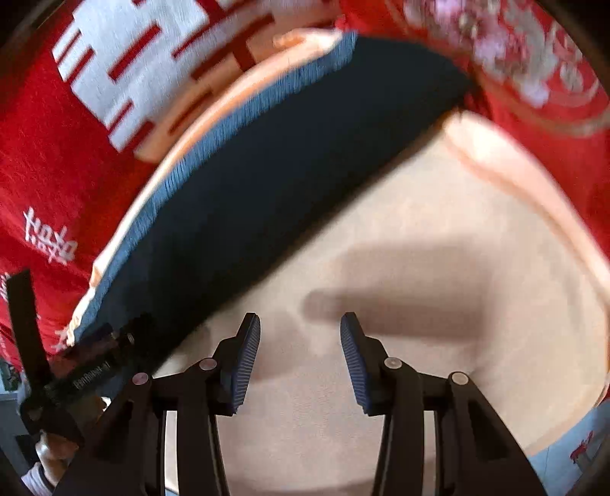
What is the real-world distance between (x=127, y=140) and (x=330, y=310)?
28.6 centimetres

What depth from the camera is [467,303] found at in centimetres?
11.1

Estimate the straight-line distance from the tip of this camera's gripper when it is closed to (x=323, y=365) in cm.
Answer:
3.7

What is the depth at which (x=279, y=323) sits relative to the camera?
0.515ft

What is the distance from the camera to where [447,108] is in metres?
0.121

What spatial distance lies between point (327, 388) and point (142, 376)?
0.114m

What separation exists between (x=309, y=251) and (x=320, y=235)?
13 millimetres

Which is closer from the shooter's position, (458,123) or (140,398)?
(140,398)

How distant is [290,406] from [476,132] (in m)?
0.236

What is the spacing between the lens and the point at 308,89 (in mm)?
158

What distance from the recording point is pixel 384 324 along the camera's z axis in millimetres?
129

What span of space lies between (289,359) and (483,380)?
0.437 ft

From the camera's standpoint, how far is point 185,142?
233 mm

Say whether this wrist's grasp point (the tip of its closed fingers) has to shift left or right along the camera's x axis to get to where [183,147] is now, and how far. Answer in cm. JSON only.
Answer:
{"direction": "left", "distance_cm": 14.2}

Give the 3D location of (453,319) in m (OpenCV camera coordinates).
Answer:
(0.089, 0.035, 0.113)

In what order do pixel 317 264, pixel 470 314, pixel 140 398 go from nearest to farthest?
pixel 140 398 < pixel 470 314 < pixel 317 264

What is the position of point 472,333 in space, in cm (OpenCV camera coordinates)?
(10.2, 4.4, 10.7)

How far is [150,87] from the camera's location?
6.15 inches

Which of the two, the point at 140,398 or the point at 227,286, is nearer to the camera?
the point at 140,398

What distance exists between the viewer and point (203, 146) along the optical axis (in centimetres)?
19.1

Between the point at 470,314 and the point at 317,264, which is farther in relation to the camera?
the point at 317,264

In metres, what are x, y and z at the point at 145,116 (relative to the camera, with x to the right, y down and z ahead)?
(-0.174, -0.160, 0.181)

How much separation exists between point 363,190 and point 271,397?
0.161 metres

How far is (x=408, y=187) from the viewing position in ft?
0.437

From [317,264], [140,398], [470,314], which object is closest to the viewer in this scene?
[140,398]

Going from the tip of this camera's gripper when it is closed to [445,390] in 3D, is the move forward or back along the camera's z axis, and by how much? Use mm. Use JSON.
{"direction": "back", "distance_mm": 68}

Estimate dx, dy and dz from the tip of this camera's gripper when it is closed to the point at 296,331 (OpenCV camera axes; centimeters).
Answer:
(-0.4, 1.1, 2.2)
